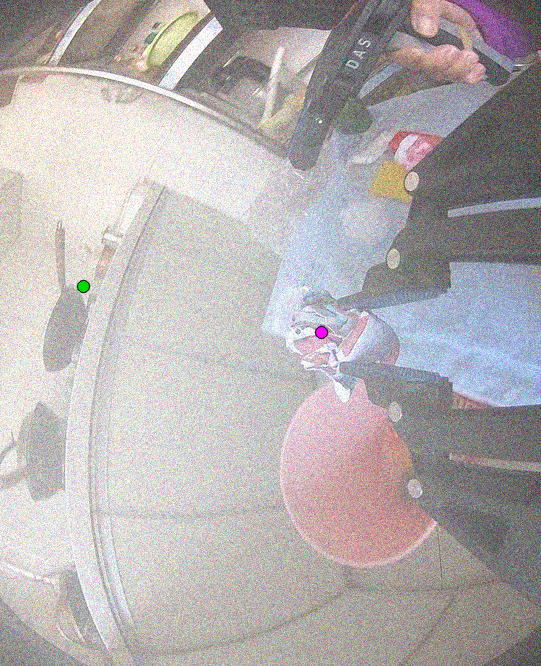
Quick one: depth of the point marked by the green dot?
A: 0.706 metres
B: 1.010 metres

B: 1.010 metres

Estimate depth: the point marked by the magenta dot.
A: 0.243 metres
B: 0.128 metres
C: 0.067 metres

B: 0.128 metres

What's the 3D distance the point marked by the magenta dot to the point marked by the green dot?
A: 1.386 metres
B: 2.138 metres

A: 1.386 metres

